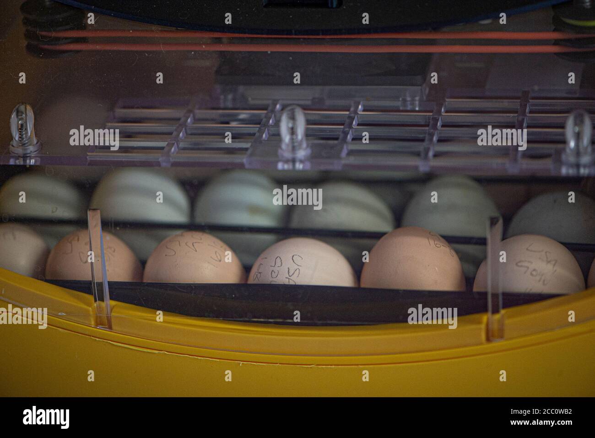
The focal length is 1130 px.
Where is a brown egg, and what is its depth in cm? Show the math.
Position in the image: (535, 267)
Opposite edges: (481, 265), (580, 269)
Span in the image = sqrt((580 - 481)^2 + (269 - 265)^2) = 99 px
True span ≈ 4.6 cm
Depth = focal length * true span / span in the image = 1130 * 4.6 / 99 = 52.5 cm
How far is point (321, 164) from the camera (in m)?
0.502
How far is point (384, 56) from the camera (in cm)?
59.7
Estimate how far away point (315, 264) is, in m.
0.534
